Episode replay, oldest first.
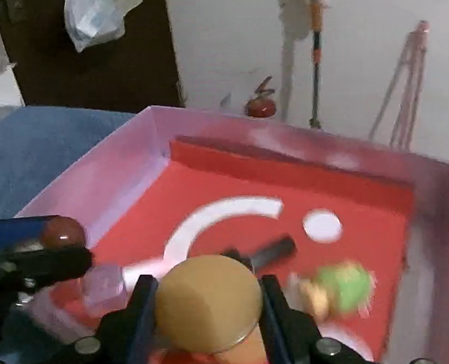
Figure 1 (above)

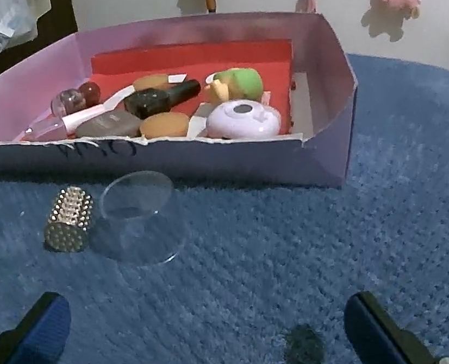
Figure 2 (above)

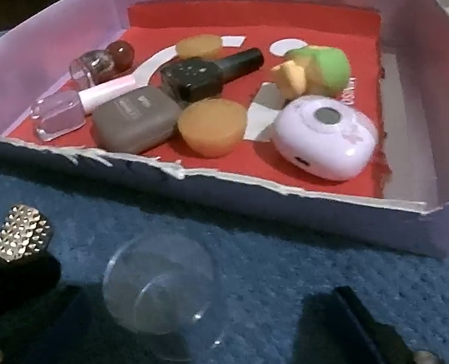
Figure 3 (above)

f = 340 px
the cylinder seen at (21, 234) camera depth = 5.3 inches
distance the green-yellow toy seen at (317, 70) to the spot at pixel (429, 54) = 3.8 inches
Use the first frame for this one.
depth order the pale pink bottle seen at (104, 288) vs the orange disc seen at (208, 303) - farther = the pale pink bottle
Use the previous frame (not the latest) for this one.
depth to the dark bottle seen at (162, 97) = 11.2 inches
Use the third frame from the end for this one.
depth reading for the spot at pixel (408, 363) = 6.9 inches
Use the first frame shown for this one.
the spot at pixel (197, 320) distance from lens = 4.0 inches
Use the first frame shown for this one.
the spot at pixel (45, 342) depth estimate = 8.2 inches
